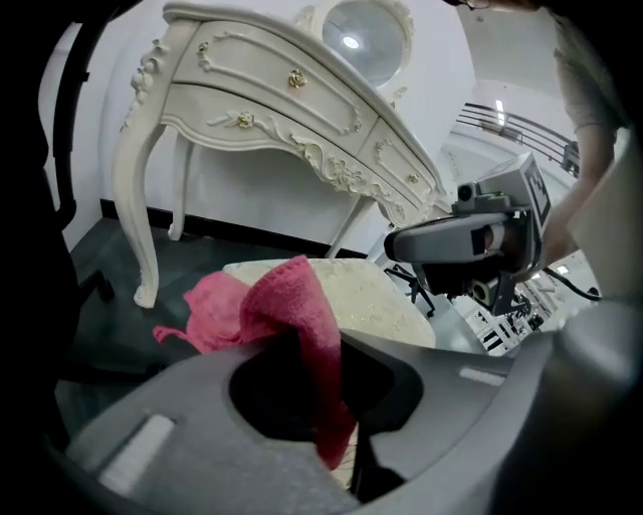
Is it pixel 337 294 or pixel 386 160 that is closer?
pixel 337 294

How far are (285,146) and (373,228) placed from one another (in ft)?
3.486

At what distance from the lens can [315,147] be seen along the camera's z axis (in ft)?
0.912

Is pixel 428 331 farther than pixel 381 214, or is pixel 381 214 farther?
pixel 381 214

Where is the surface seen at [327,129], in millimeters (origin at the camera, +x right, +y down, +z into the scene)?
(13, -258, 259)

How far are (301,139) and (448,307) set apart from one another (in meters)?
2.446

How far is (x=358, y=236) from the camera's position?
3.883 ft

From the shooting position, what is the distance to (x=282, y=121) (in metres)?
0.217

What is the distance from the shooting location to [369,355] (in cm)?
6.1

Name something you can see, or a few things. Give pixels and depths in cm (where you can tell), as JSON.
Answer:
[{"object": "cushion", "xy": [378, 301], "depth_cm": 23.6}, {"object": "cloth", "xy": [292, 312]}, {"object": "cream carved dressing table", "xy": [281, 102]}]

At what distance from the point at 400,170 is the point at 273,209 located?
0.638m

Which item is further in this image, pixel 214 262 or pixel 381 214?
pixel 381 214

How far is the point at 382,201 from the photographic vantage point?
0.445 meters

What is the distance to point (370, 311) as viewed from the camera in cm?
20.8

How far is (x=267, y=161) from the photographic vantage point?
2.032ft

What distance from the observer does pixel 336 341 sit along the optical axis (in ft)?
0.269

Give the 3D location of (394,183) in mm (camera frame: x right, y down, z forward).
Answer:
(225, -217, 411)

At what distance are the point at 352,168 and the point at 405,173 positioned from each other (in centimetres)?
19.2
